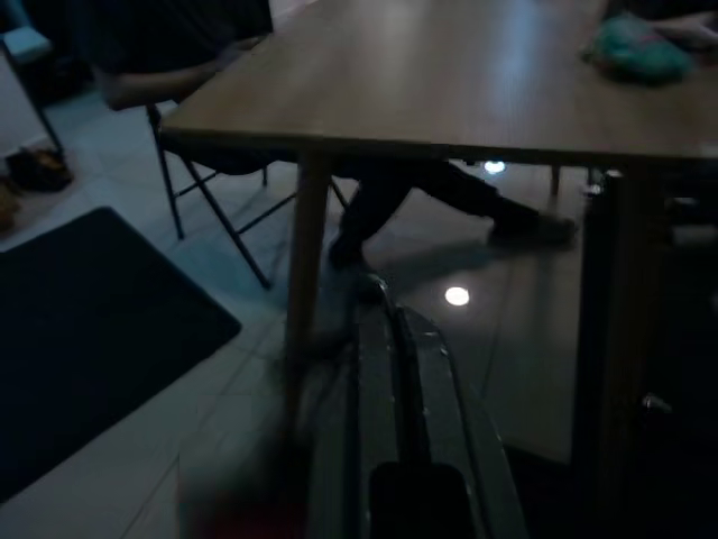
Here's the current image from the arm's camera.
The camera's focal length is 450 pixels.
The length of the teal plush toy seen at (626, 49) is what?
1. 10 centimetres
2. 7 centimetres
1. 10 centimetres
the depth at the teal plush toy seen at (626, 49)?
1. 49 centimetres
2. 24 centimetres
1. 49 centimetres
